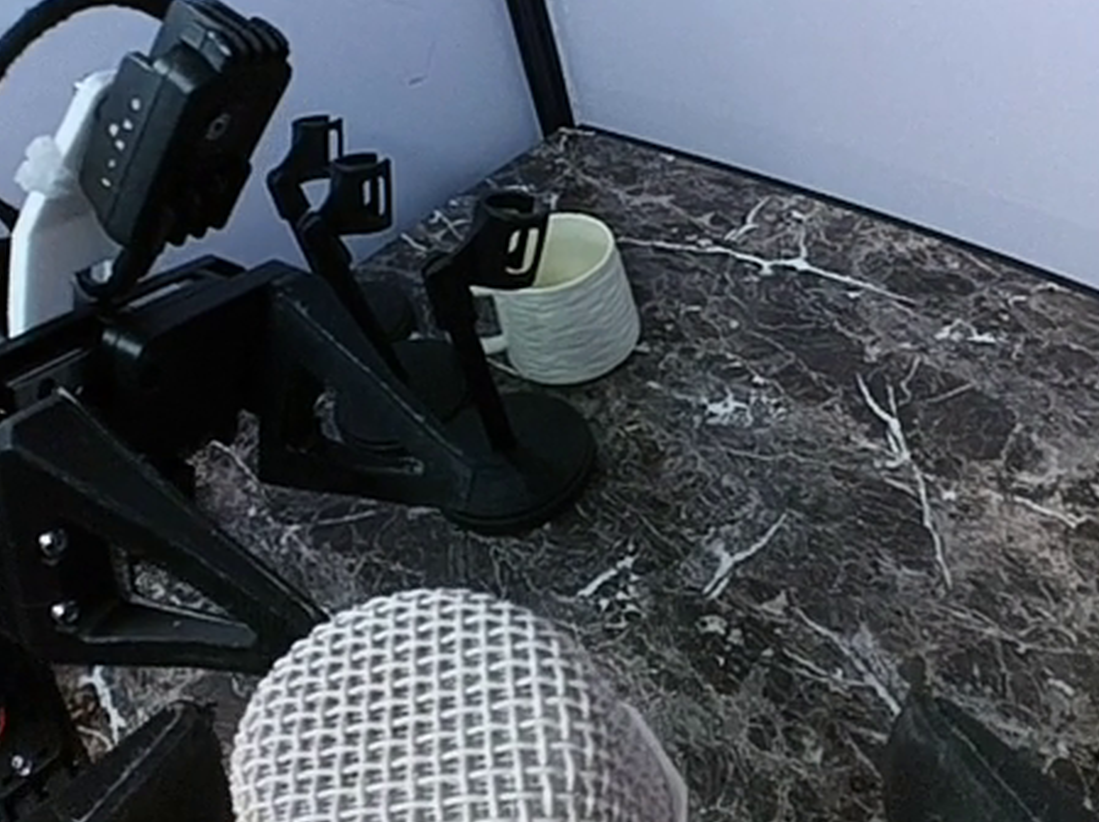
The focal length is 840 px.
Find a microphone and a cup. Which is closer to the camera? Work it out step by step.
Microphone: at (439, 759), depth ≈ 7.0 cm
Cup: at (569, 329), depth ≈ 56.4 cm
Compare the depths: 7.0 < 56.4
Closer: microphone
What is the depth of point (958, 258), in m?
0.605
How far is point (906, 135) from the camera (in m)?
0.629
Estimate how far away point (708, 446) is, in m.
0.526
